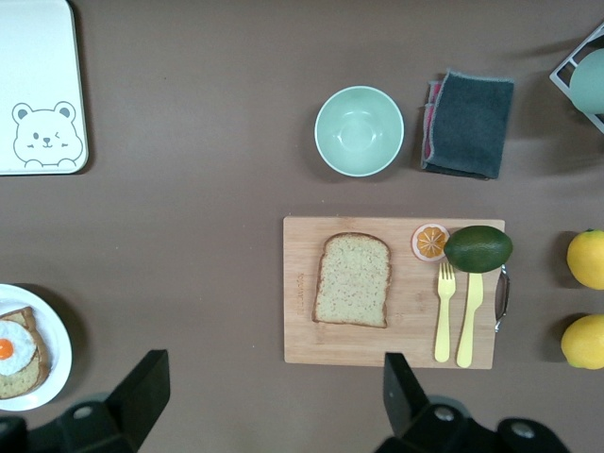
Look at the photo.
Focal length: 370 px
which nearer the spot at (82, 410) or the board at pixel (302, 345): The spot at (82, 410)
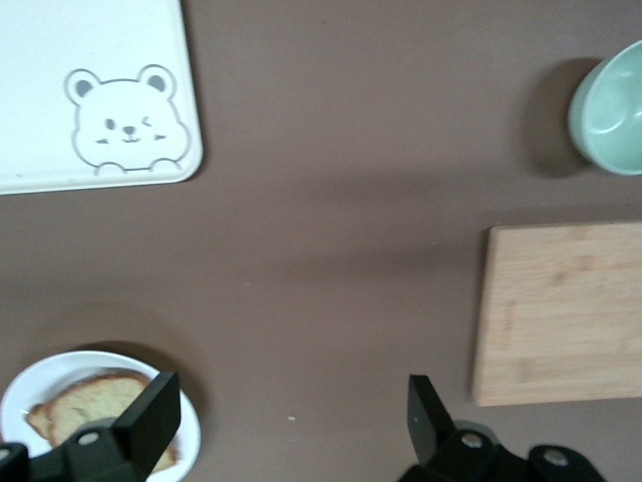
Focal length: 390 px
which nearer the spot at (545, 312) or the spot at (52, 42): The spot at (52, 42)
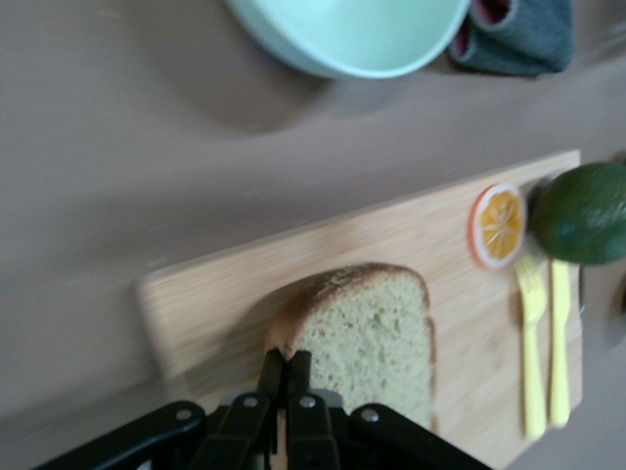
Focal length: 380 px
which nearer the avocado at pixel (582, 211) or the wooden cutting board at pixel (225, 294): The wooden cutting board
